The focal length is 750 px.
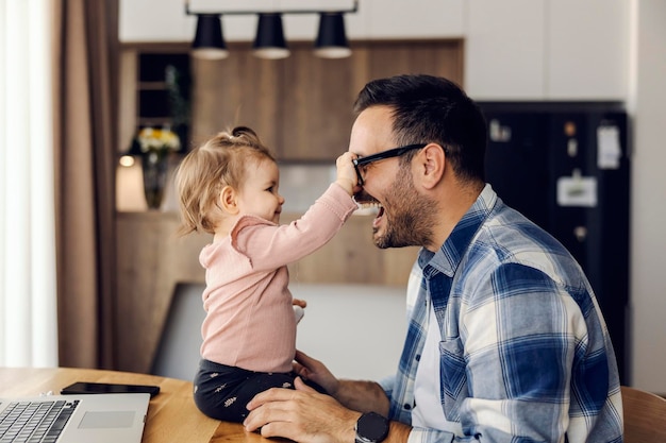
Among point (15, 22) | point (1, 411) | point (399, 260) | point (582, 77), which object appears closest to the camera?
point (1, 411)

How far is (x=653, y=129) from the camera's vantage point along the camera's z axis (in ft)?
14.6

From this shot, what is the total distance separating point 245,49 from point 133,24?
0.75 m

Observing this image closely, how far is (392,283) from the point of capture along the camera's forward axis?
3572 millimetres

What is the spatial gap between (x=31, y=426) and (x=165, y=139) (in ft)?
9.66

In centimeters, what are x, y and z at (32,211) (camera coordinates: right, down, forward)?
(-117, -4, 292)

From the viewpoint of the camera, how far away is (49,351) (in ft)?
9.71

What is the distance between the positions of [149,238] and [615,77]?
2982mm

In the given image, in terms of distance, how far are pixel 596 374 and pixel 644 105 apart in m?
3.70

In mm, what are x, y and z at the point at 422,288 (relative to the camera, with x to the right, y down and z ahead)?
(191, 143, 1599)

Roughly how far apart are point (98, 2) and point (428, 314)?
96.1 inches

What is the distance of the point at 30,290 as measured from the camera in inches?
112

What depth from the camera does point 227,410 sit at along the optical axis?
52.6 inches

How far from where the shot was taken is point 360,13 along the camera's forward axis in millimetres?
4832

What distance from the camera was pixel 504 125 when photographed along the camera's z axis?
171 inches

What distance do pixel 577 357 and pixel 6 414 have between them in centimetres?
94

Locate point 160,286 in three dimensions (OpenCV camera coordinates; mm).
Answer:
(-841, 316, 3656)

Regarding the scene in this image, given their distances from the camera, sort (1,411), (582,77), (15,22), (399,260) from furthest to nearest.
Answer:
(582,77), (399,260), (15,22), (1,411)

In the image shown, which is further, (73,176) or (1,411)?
(73,176)

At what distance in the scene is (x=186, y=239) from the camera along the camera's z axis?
3.59 metres

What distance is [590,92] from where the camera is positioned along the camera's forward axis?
4.66m

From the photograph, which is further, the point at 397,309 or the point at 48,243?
the point at 397,309
